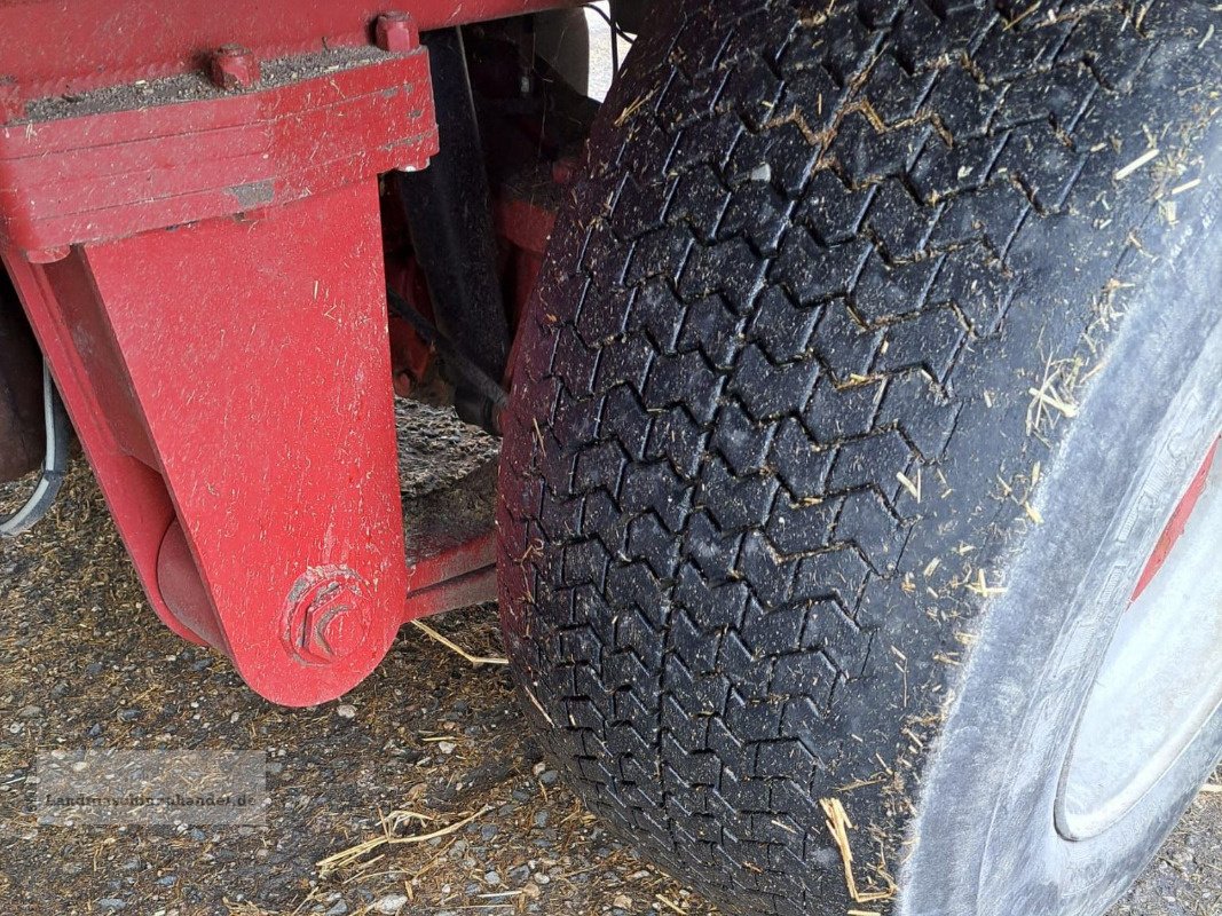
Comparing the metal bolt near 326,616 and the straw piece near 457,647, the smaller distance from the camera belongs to the metal bolt.
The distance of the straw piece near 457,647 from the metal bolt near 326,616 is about 37 centimeters.
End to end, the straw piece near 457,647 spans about 9 centimeters.
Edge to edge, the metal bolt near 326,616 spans 7 centimeters.
